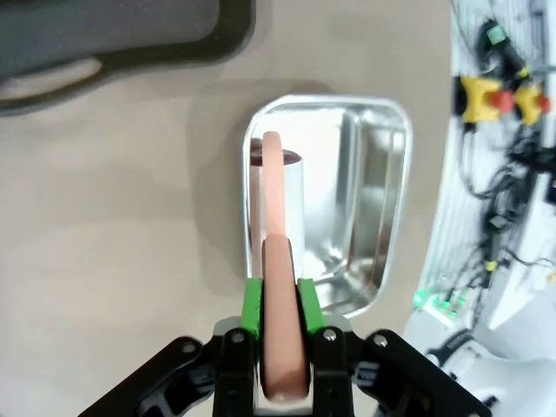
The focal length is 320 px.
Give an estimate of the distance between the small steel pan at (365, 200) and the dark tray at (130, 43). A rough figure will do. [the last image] The distance is about 230 mm.
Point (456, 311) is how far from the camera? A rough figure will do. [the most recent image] 605 mm.
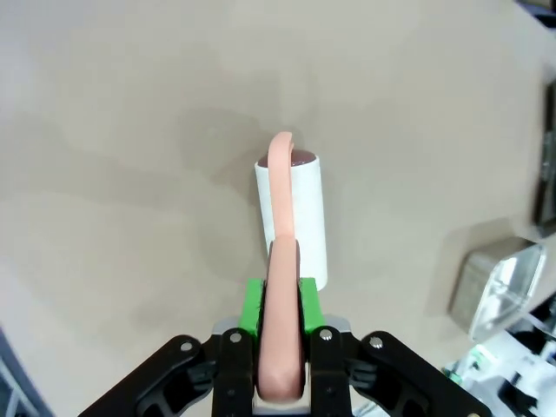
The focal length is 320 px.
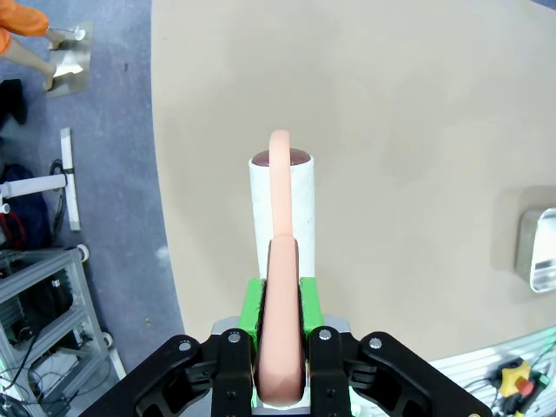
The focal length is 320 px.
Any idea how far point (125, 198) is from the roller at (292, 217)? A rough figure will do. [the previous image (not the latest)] About 121 mm, straight-line.
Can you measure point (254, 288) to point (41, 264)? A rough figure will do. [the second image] ~185 mm
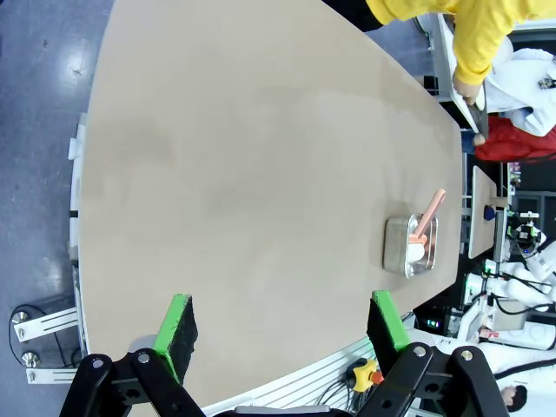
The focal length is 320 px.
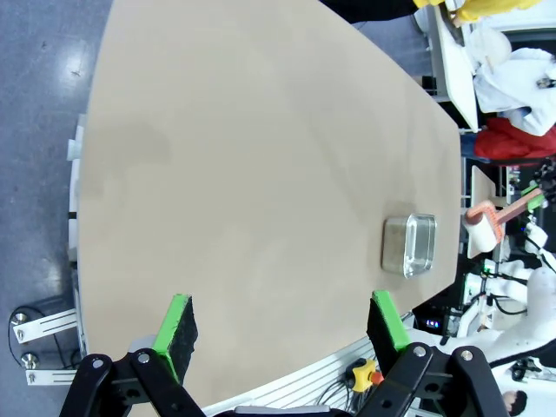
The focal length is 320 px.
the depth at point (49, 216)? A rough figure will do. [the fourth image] Roughly 857 mm.
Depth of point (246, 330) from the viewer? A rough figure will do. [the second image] Estimated at 111 mm.
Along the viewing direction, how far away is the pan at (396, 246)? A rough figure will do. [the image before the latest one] Roughly 569 mm.
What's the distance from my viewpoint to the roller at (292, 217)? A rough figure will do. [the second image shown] Somewhere near 179 mm.
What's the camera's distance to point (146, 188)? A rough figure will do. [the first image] Somewhere near 223 mm.
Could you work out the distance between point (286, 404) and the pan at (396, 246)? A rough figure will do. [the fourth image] Looks like 441 mm.
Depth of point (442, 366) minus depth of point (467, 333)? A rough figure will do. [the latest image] My estimate is -1843 mm.
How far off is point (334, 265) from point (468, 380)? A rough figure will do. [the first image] approx 448 mm
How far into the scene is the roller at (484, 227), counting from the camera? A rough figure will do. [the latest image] 485 mm or so.
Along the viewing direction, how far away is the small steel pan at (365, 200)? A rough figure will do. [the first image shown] The camera is 278 mm from the small steel pan at (365, 200).
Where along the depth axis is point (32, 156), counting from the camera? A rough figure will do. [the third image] Looks like 1273 mm.
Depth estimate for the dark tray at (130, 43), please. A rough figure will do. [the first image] Close to 176 mm.
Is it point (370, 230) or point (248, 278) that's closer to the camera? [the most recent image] Point (248, 278) is nearer the lens.
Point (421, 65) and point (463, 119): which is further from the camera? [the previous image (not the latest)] Point (421, 65) lies farther out.
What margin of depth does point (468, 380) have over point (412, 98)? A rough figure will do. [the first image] It's 195 mm farther away.
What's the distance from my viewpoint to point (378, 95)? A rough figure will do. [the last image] 580 mm, roughly.
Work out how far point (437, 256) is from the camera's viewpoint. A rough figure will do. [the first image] Depth: 622 mm.
